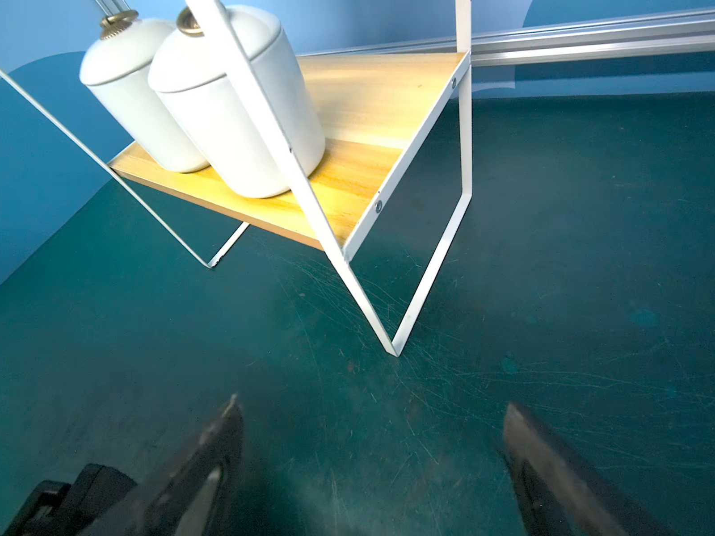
* **the white canister at column 192, row 86 depth value (cm):** 14.6
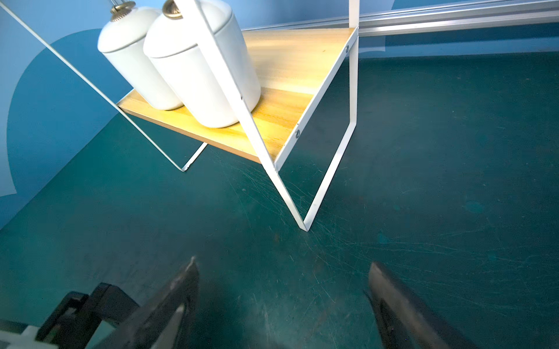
* **the white canister at column 171, row 49 depth value (cm):** 14.1
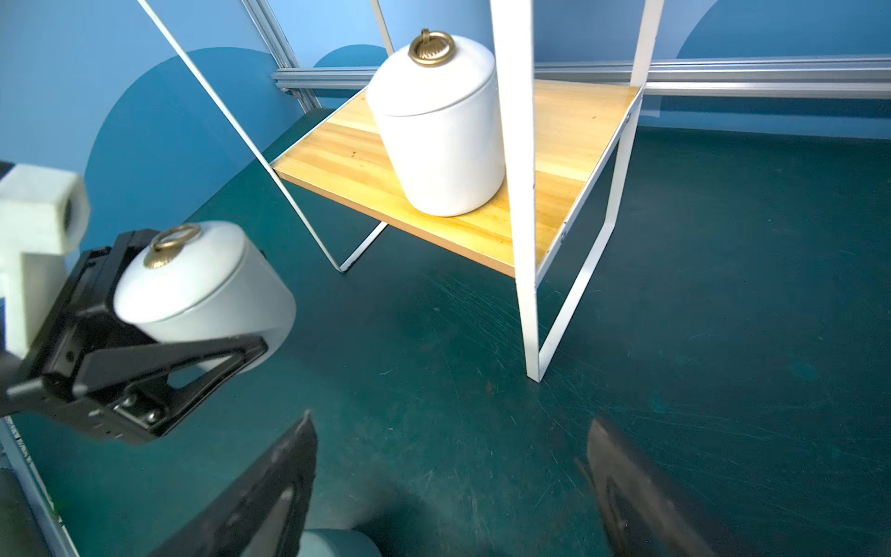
* **the domed lid at column 190, row 260 depth value (cm):** 17.2
